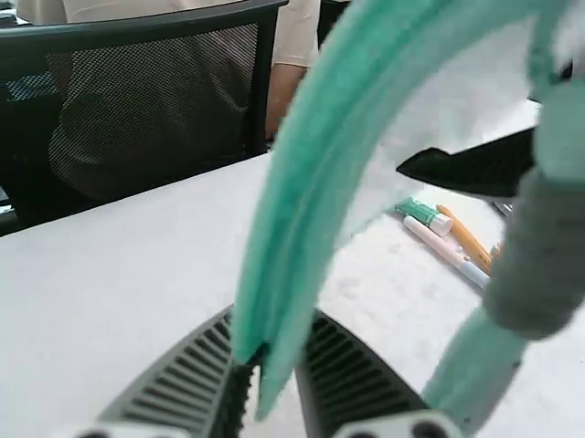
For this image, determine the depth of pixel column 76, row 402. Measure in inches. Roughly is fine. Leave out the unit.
12
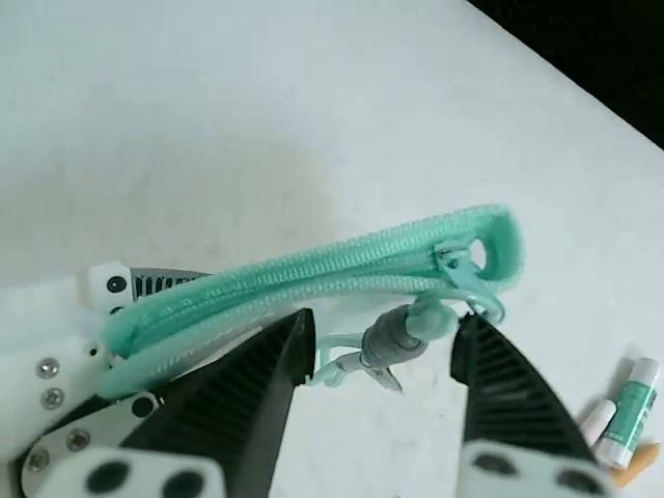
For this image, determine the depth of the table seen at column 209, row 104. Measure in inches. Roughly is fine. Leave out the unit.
14
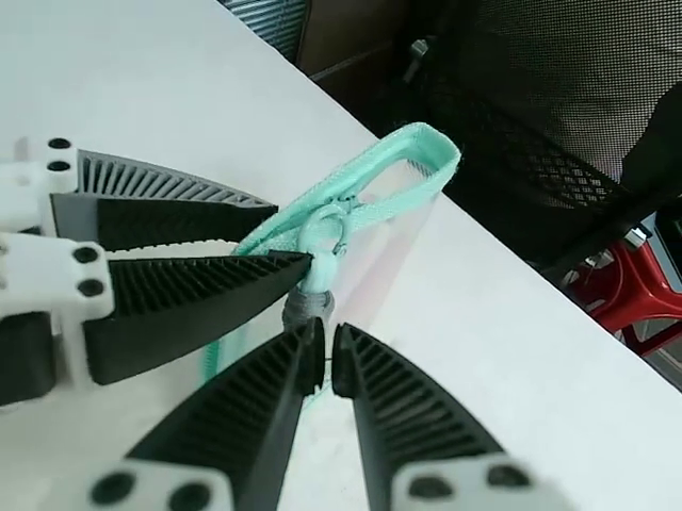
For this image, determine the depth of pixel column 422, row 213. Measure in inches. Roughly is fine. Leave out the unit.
19
